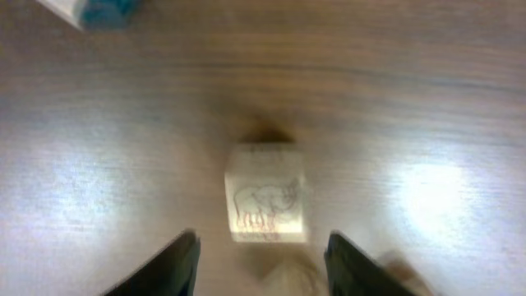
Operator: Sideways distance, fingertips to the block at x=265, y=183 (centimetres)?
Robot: right: 0.2 cm
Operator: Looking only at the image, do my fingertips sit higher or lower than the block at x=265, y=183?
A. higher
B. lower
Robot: B
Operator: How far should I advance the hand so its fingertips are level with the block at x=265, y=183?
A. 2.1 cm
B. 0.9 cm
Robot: A
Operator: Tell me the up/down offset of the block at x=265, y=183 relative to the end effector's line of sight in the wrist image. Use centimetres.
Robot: up: 1.2 cm
